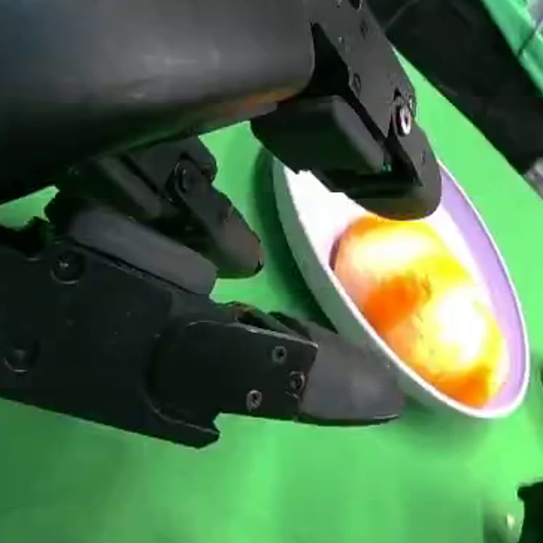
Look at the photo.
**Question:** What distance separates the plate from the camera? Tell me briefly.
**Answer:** Along the camera's viewing axis, the plate is 30.5cm out.

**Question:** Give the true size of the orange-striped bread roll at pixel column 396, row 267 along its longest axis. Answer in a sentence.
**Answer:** Taking its longest dimension, the orange-striped bread roll at pixel column 396, row 267 measures about 10.0cm.

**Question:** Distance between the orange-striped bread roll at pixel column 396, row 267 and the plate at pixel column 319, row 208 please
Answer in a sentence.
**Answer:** The real-world distance between the orange-striped bread roll at pixel column 396, row 267 and the plate at pixel column 319, row 208 is approximately 7.0cm.

